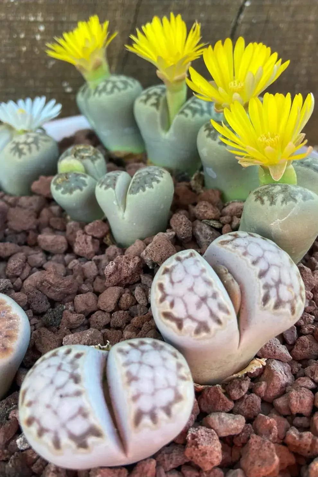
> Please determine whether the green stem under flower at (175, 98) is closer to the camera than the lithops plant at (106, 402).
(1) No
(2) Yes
(1) No
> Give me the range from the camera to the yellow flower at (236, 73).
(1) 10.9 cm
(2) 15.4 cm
(2) 15.4 cm
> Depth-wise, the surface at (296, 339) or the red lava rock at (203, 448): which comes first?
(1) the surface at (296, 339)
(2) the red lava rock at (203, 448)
(2) the red lava rock at (203, 448)
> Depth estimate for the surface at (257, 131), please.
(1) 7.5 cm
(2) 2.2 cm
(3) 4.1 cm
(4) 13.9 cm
(4) 13.9 cm
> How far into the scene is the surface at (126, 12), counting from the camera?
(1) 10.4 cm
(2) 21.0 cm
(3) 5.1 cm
(2) 21.0 cm
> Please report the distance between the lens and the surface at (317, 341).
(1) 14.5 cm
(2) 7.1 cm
(1) 14.5 cm
